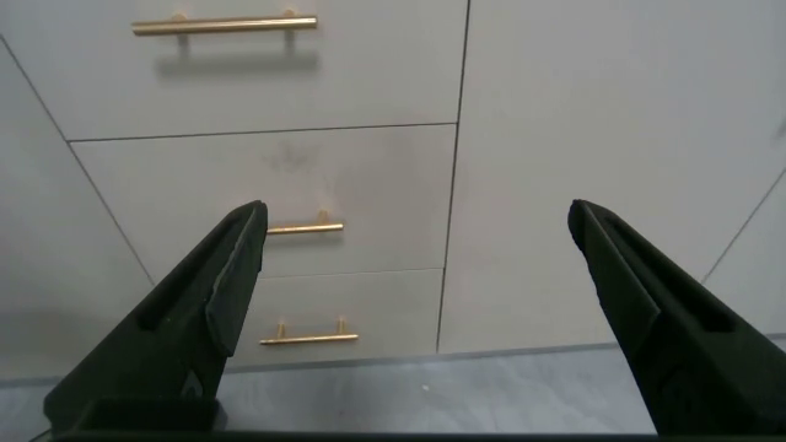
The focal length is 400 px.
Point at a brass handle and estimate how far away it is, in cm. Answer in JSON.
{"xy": [176, 26], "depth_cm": 30.6}
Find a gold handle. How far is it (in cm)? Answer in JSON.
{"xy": [342, 337], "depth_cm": 59.3}
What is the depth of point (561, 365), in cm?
77.0
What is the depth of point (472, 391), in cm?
73.3
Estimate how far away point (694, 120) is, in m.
0.430
